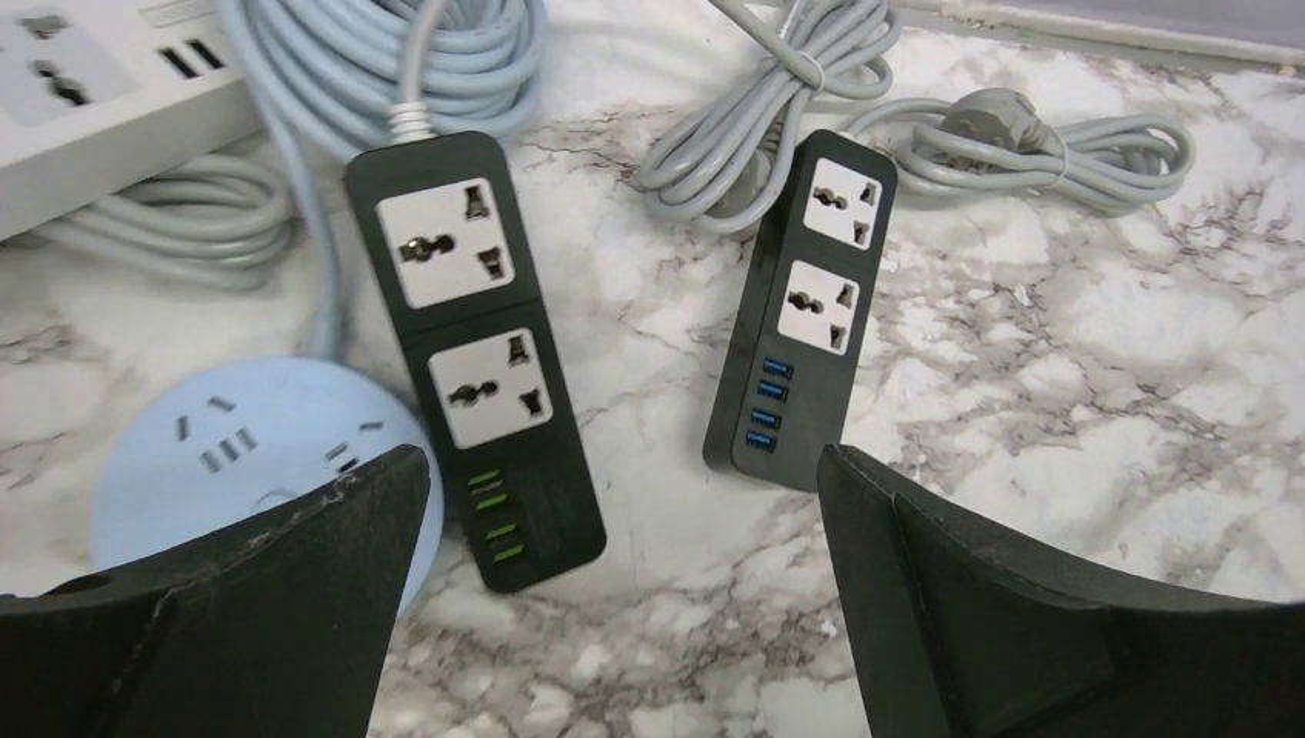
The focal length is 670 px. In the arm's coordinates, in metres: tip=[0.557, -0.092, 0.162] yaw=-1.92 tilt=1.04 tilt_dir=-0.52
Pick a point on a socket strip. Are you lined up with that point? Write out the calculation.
Socket strip: at (123, 99)
Going straight down, the gripper lands at: (562, 466)
Offset right in the image ≈ -0.138 m
Offset up in the image ≈ 0.110 m
Image right, in the arm's axes = (cos(yaw), sin(yaw)) = (cos(-1.92), sin(-1.92)) = (-0.342, -0.940)
Image up, in the arm's axes = (-sin(yaw), cos(yaw)) = (0.940, -0.342)
Move = offset right · image right + offset up · image up = -0.138 · (-0.342, -0.940) + 0.110 · (0.940, -0.342) = (0.151, 0.092) m
Target = tip + move = (0.557, -0.092) + (0.151, 0.092) = (0.708, 0.000) m
Distance to move = √(0.151² + 0.092²) = 0.177 m
Lined up (within 0.02 m)? 0.177 ≥ 0.02, so no
